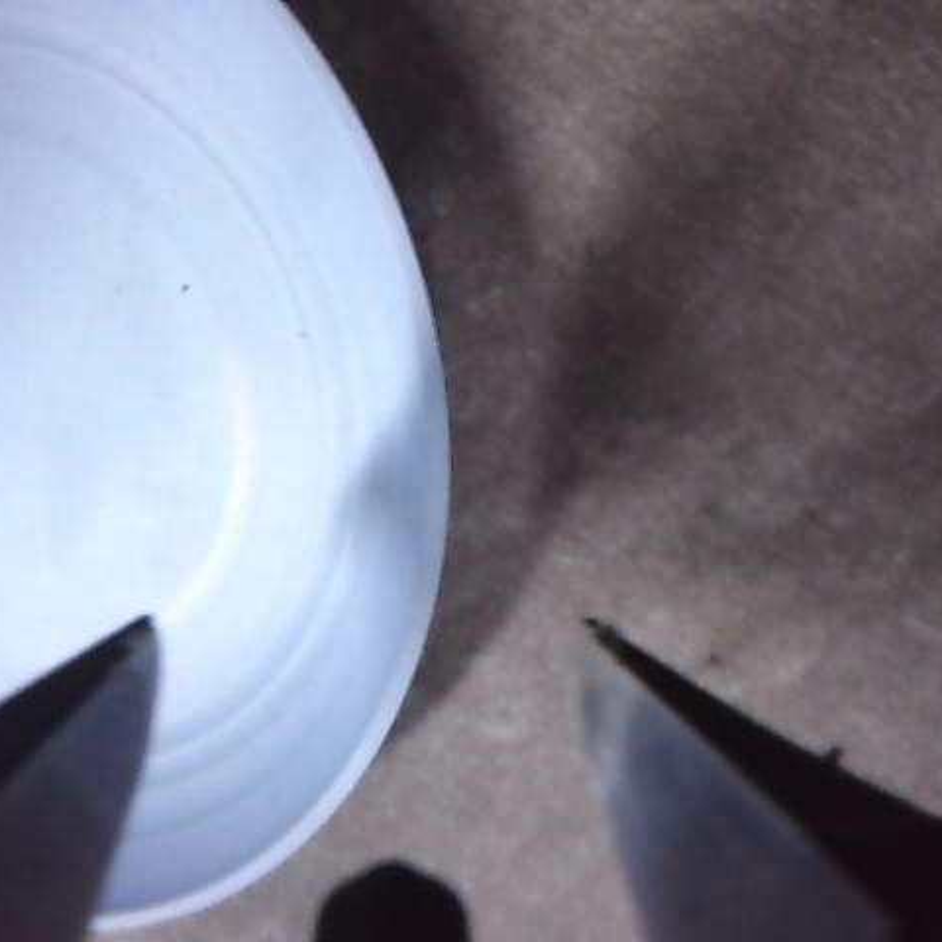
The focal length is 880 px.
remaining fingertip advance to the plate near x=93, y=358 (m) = 0.051
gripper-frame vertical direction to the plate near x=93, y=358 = up
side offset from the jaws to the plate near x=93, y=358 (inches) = left by 2.2
